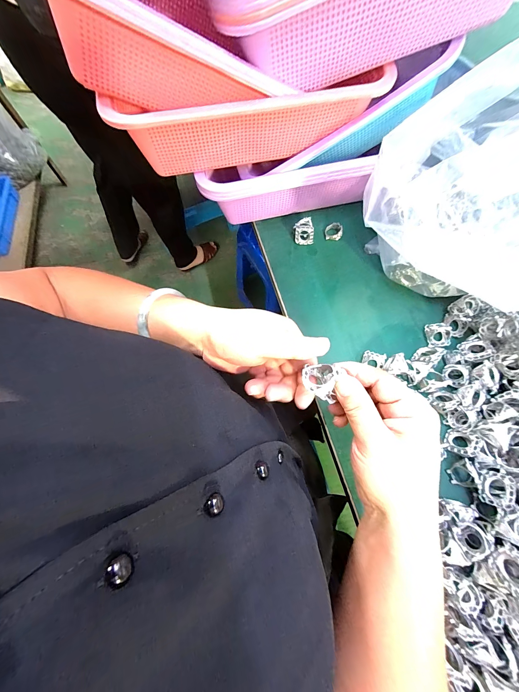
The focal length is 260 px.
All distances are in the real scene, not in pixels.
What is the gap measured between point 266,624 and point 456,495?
251mm

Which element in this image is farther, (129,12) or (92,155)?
(92,155)

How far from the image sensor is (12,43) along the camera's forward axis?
457 millimetres

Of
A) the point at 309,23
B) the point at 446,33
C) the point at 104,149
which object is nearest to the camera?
the point at 309,23

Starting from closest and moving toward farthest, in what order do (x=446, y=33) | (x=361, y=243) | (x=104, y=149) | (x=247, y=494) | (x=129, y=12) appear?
(x=247, y=494) < (x=129, y=12) < (x=446, y=33) < (x=361, y=243) < (x=104, y=149)

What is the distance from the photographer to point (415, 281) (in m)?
0.330

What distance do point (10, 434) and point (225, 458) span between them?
0.336ft

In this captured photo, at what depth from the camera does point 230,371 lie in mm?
249

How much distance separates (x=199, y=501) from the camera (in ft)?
0.448

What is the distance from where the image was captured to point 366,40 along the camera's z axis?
0.243 m

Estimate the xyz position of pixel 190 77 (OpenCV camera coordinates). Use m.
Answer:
(-0.061, -0.240, 0.236)

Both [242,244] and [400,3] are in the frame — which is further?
[242,244]

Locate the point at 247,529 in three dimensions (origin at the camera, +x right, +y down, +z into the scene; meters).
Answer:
(-0.006, 0.099, 0.143)

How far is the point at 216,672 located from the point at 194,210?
1.287 meters

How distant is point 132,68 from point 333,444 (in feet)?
1.343

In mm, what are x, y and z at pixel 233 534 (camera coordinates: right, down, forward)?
(-14, 98, 137)

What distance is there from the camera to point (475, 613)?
0.227 m

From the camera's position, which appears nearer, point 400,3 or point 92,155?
point 400,3

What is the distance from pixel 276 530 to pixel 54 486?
115 millimetres

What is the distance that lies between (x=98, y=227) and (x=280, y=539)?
64.72 inches

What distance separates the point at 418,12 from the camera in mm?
234

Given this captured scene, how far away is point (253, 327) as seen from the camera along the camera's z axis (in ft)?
0.692

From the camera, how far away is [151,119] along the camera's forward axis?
24.2cm
